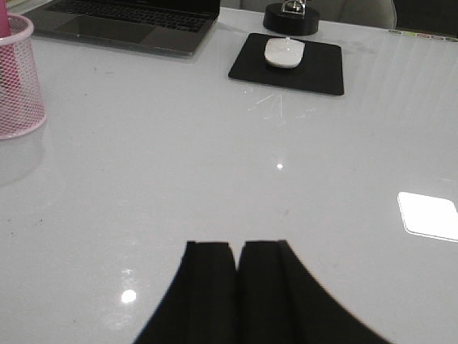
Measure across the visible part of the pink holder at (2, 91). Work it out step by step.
Physical size: about 12.4 cm
Edge pixels: (10, 14), (10, 138)
Size in pixels = 138 - 14 = 124 px
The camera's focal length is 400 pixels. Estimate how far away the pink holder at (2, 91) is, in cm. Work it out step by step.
Distance = focal length * physical size / size in pixels = 400 * 12.4 / 124 = 40.0 cm
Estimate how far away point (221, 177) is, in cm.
38.1
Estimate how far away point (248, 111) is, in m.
0.492
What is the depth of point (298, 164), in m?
0.410
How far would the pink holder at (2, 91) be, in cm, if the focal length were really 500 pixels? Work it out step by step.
Distance = focal length * physical size / size in pixels = 500 * 12.4 / 124 = 50.0 cm
